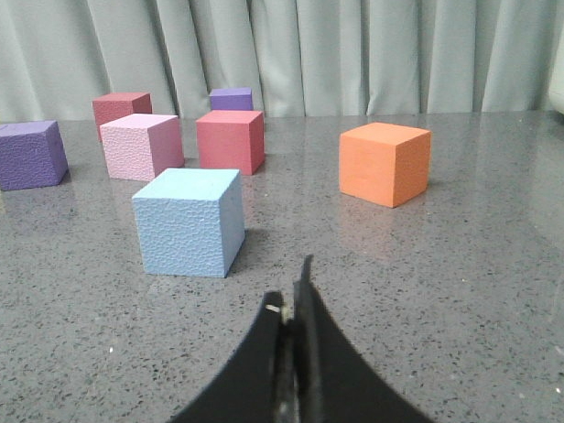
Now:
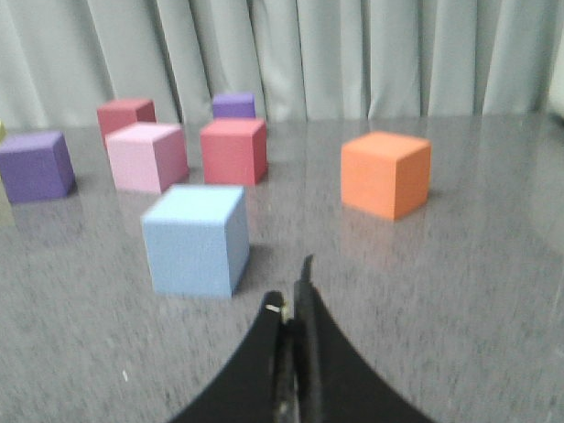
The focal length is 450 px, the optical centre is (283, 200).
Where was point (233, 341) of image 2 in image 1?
[225, 319]
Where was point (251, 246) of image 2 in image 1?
[246, 231]
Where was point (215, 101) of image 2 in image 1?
[213, 93]
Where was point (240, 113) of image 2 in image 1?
[237, 106]
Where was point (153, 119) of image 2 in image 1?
[149, 111]
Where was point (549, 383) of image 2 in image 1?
[556, 360]
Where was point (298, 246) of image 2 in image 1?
[295, 232]
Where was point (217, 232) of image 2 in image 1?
[211, 212]
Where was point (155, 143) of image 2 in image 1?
[150, 129]
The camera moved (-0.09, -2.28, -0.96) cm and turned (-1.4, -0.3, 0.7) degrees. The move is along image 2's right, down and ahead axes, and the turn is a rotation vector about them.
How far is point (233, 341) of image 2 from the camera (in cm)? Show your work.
In image 1: (225, 319)
Lens distortion: small
With the camera's turn undone = (225, 319) rotated by (1.4, 0.3, -0.7) degrees = (229, 308)
Shift in y = 308 - 341 = -33 px
Pixels from centre = 308 - 200 = 108 px
Depth = (focal length * move down - pixels from centre * move ahead) / shift = (450 * (-2.28) - 108 * (-0.96)) / (-33) = (-1026 - (-103.68)) / (-33) = -922.32 / (-33) = 27.9 cm
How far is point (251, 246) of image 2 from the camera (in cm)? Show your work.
In image 1: (246, 231)
Lens distortion: small
With the camera's turn undone = (246, 231) rotated by (1.4, 0.3, -0.7) degrees = (249, 220)
Shift in y = 220 - 246 = -26 px
Pixels from centre = 220 - 200 = 20 px
Depth = (focal length * move down - pixels from centre * move ahead) / shift = (450 * (-2.28) - 20 * (-0.96)) / (-26) = (-1026 - (-19.2)) / (-26) = -1006.8 / (-26) = 38.7 cm
